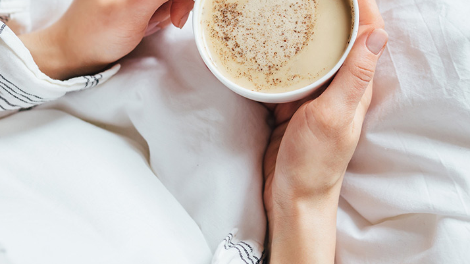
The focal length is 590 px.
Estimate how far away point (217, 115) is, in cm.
40.9
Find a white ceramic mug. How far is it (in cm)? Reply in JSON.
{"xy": [201, 16], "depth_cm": 35.9}
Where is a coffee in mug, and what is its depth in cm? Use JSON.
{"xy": [276, 20], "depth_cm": 35.8}
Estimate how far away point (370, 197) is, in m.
0.40
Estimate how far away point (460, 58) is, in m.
0.38
